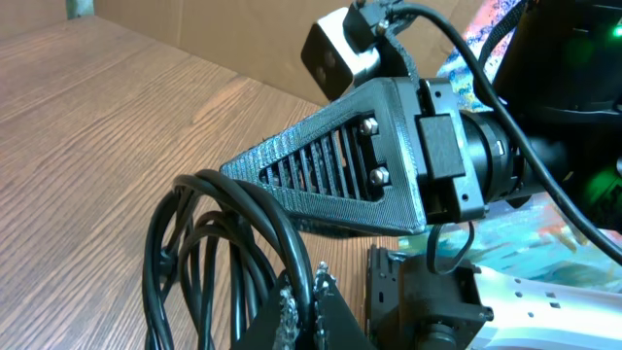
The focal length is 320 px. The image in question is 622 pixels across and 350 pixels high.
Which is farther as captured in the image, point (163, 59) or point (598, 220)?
point (163, 59)

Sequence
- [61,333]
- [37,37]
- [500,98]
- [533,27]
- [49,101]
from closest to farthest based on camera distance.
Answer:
[533,27]
[500,98]
[61,333]
[49,101]
[37,37]

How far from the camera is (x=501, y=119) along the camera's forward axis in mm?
161

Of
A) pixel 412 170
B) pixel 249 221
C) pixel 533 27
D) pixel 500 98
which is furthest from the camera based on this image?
pixel 500 98

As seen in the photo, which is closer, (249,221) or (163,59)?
(249,221)

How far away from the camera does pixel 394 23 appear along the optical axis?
0.175 meters

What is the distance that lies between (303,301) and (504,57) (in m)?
0.170

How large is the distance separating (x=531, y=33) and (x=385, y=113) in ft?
0.299

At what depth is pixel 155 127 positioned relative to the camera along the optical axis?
21.63 inches

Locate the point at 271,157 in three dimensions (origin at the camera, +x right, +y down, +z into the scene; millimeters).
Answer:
(-16, -7, 124)

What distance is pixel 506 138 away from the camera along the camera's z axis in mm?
162

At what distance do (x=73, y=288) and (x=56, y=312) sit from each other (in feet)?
0.085

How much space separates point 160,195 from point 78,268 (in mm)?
136

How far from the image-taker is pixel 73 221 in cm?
38.3

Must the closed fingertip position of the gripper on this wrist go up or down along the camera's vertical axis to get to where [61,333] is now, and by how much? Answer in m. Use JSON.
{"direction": "down", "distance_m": 0.119}

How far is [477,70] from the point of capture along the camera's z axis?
0.167m

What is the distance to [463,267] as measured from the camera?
1.015 ft

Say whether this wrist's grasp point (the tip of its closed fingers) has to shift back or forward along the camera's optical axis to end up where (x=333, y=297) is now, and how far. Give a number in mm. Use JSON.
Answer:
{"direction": "back", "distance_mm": 21}

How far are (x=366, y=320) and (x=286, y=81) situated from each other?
57.7 centimetres

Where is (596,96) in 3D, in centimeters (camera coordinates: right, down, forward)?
(13.6, -3.8, 14.9)

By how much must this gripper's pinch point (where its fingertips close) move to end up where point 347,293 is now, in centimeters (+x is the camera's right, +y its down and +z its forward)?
(5.1, 13.1, 34.7)

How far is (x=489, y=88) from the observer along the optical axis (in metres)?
0.164

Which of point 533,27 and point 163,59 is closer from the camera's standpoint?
point 533,27

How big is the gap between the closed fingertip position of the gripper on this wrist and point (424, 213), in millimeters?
55

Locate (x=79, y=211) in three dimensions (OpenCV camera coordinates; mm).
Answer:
(-294, 45, 395)

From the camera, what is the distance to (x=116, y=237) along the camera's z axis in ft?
1.271

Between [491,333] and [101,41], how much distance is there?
861 millimetres
